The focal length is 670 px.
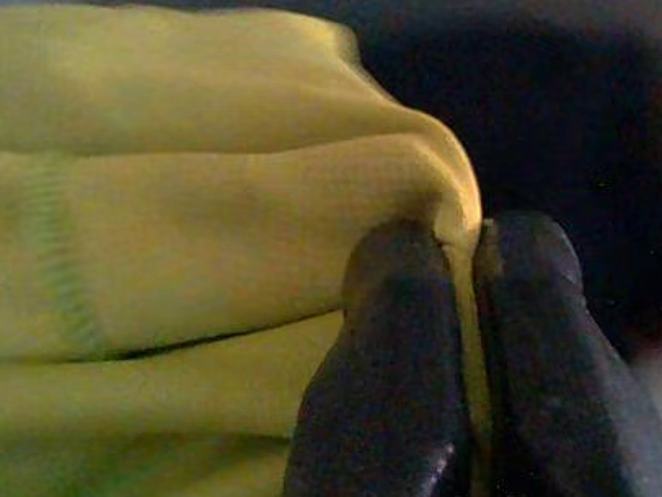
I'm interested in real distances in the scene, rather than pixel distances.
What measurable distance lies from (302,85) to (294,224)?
0.082 feet

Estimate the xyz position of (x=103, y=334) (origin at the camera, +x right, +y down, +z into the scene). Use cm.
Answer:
(-3.2, 1.2, 9.7)

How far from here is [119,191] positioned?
10.1 centimetres

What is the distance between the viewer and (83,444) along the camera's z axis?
96mm

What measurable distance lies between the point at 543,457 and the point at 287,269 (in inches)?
1.95

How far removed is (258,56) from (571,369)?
0.080 m

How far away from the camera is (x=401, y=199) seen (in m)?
0.090

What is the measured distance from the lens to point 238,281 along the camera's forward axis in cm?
9.7

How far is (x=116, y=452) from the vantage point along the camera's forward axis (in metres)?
0.096

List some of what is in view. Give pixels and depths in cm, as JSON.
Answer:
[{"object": "yellow-green garment", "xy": [127, 235], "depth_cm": 9.9}]

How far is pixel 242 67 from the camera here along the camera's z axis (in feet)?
0.372

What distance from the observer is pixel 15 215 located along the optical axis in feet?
0.334

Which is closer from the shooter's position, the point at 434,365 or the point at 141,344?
the point at 434,365

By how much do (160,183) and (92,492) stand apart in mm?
44

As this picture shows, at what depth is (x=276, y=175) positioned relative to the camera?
9.7 cm

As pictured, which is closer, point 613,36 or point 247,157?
point 247,157

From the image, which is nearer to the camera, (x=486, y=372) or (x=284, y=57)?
(x=486, y=372)

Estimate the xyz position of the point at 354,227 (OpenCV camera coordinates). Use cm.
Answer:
(0.3, -0.3, 9.2)
